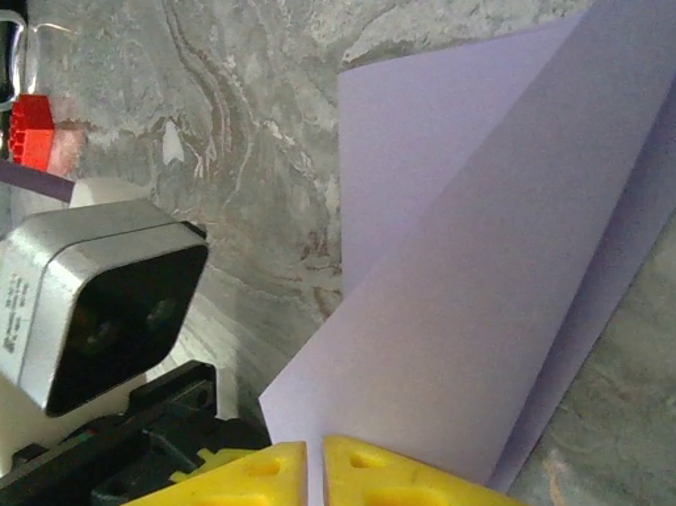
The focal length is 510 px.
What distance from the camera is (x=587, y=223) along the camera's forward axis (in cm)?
7.7

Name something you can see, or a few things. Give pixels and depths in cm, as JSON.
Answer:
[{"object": "red block", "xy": [33, 125], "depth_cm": 36.7}]

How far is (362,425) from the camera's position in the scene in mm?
86

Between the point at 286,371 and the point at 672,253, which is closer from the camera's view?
the point at 672,253

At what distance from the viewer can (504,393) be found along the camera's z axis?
8.1cm

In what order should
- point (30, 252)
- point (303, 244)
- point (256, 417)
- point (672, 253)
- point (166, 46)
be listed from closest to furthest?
1. point (672, 253)
2. point (30, 252)
3. point (303, 244)
4. point (256, 417)
5. point (166, 46)

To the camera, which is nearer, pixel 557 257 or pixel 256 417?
pixel 557 257

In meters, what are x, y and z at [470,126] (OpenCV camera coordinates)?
(0.024, -0.023, 0.097)

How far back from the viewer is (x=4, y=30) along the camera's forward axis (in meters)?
0.41

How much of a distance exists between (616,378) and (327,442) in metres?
0.05

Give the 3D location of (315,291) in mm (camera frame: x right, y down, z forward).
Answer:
(-6, 11, 143)

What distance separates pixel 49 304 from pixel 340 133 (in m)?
0.08

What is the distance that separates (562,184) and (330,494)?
0.06 meters

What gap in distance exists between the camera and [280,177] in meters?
0.15

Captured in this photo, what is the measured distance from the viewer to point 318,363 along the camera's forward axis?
0.304 ft

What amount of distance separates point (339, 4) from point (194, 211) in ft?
0.34

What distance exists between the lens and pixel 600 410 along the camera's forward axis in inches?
3.39

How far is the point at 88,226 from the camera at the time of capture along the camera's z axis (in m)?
0.11
